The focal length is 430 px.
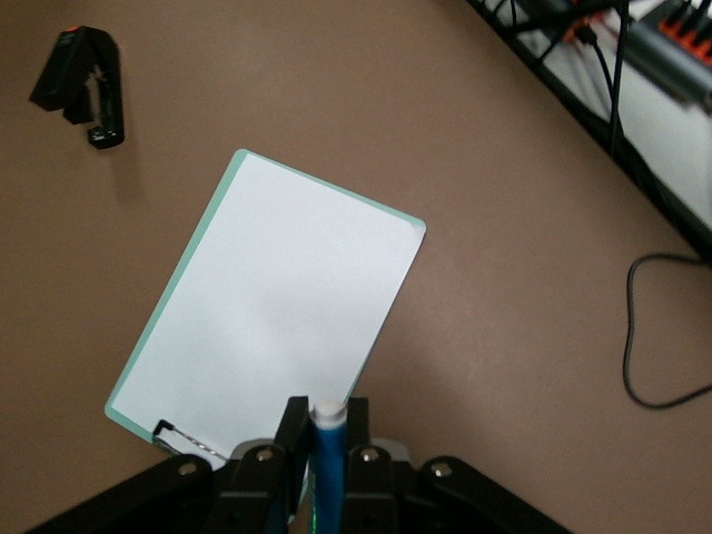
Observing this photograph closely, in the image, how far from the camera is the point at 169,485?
10.3 cm

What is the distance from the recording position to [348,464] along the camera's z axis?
11.6 centimetres

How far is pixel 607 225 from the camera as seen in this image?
0.387 metres

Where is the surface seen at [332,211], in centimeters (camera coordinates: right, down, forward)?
(-2.7, -5.7, 43.2)

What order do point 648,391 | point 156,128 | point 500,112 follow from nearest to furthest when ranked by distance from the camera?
point 648,391 < point 500,112 < point 156,128

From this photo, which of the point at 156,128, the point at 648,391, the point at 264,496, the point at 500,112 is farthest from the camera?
the point at 156,128

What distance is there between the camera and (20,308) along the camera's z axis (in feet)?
1.552

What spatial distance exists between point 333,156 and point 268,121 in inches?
3.36

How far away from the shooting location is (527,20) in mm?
422

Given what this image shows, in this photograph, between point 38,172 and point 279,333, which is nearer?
point 279,333

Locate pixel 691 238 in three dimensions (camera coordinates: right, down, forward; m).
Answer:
(0.298, -0.027, 0.382)

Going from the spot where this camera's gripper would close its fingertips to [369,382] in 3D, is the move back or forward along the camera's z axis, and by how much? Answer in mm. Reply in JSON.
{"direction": "forward", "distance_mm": 233}

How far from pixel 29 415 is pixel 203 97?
38.9 cm

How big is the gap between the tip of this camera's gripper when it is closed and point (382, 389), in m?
0.238

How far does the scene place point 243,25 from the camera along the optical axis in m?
0.493

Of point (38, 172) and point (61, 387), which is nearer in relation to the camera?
point (61, 387)

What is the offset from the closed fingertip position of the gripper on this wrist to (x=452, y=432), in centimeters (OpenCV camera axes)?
(9.3, 8.4, 21.4)

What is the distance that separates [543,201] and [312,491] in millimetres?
341

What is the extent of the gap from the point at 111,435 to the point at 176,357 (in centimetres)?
10.2

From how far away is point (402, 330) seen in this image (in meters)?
0.401

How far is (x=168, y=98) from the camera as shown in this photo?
49.2 cm

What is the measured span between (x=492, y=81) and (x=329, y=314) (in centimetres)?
28.3

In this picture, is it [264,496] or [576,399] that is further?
[576,399]

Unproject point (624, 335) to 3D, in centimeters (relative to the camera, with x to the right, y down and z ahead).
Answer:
(22.9, 5.7, 36.8)

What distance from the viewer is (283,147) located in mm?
456

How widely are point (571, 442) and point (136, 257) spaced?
45.9cm

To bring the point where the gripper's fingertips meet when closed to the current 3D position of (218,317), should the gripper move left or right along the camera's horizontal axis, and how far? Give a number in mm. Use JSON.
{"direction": "left", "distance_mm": 130}
